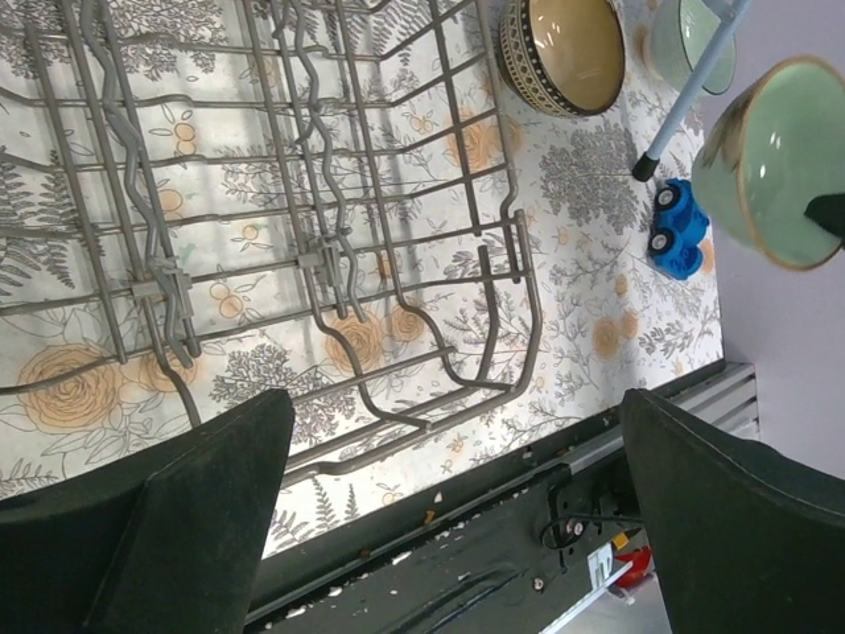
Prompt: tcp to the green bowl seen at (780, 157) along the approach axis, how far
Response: Something like 22.1cm.

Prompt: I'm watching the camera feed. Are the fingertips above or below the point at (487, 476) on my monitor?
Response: The fingertips appear above the point at (487, 476) in the camera image.

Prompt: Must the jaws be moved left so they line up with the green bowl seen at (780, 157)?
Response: no

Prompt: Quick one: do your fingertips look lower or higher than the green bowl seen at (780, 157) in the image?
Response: The fingertips are lower in the image.

